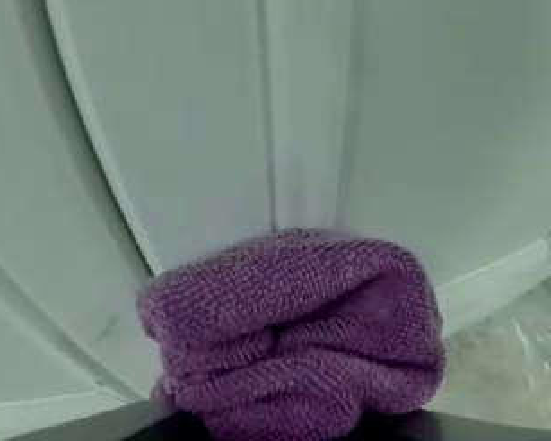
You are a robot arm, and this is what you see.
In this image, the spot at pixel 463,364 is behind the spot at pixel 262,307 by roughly 232 mm.
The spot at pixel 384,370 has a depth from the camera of 69 mm.
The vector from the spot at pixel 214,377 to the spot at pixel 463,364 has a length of 398 mm.
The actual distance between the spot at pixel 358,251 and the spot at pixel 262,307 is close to 32 mm.
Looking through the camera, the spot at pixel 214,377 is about 64 mm away.
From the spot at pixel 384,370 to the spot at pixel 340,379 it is 15 mm.
